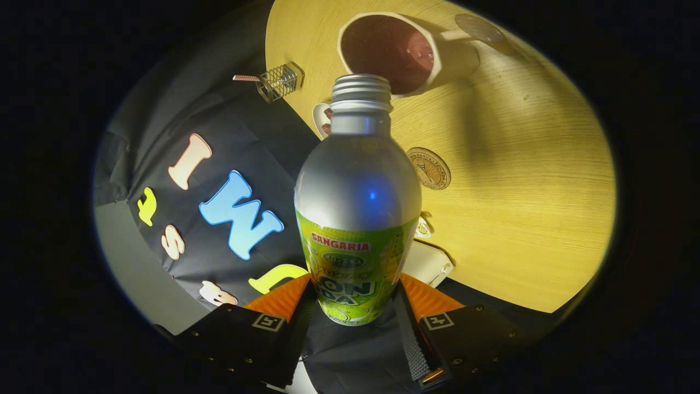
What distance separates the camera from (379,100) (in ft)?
0.22

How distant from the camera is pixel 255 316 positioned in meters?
0.07

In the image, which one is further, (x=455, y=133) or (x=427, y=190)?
(x=427, y=190)

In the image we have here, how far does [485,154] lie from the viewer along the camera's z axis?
0.657 feet

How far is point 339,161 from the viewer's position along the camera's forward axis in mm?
71

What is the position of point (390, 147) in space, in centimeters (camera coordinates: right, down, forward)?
(1.6, -2.9, 7.6)

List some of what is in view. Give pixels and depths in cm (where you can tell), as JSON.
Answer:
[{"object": "cup", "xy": [396, 52]}, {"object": "bottle", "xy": [358, 197], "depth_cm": 6.8}, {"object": "round coaster", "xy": [429, 168], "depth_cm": 32.2}, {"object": "wooden table", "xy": [525, 219]}]

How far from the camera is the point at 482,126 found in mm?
170

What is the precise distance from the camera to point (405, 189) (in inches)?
2.95

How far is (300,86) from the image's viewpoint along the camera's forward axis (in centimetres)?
39.2

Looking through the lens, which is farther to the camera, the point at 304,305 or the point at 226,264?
the point at 226,264

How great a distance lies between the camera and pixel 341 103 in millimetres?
68

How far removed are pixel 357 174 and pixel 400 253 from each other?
2.05 inches

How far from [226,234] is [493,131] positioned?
0.93 m

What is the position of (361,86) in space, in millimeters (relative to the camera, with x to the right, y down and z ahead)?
(3, -59, 63)

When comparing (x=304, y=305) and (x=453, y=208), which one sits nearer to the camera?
(x=304, y=305)

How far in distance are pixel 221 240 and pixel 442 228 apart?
0.88 m

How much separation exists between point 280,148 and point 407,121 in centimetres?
55.2
